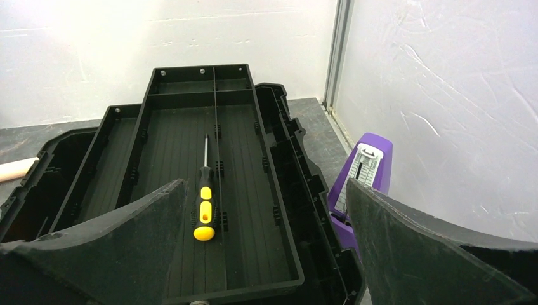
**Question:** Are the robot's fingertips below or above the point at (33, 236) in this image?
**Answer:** above

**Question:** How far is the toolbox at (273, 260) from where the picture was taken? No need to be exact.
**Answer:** 9 in

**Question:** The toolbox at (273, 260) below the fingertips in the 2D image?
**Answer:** yes

